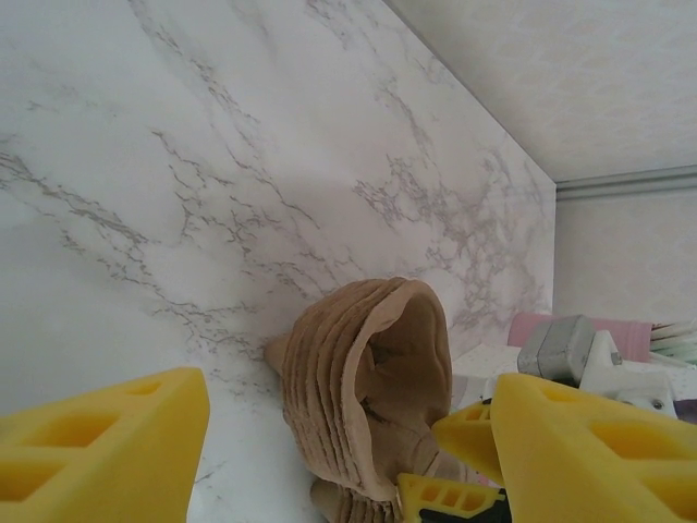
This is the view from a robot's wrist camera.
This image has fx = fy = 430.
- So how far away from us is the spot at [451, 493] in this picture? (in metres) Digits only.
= 0.204
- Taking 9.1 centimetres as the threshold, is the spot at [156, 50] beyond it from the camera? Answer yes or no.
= yes
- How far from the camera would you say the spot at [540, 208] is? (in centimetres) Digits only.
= 69.2
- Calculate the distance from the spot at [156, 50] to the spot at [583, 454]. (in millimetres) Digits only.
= 237
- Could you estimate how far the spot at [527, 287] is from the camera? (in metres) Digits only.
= 0.634
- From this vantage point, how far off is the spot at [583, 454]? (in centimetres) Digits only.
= 6.1
